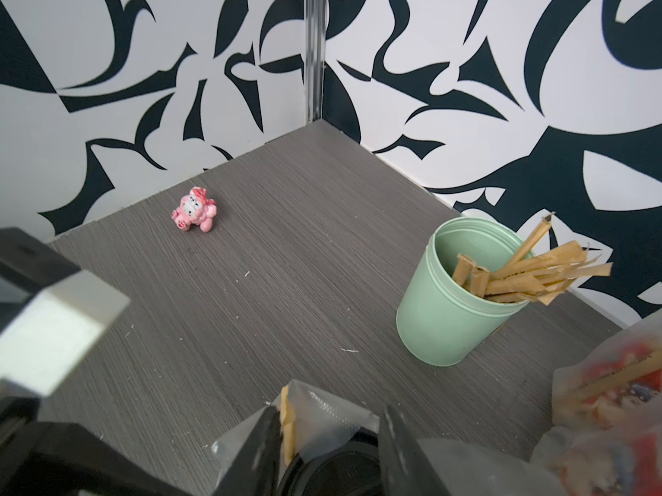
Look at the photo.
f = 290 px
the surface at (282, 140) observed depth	64.5 cm
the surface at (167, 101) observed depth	52.9 cm
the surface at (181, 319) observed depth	39.2 cm
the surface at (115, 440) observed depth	30.9 cm
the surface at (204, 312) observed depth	39.9 cm
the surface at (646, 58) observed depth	32.2 cm
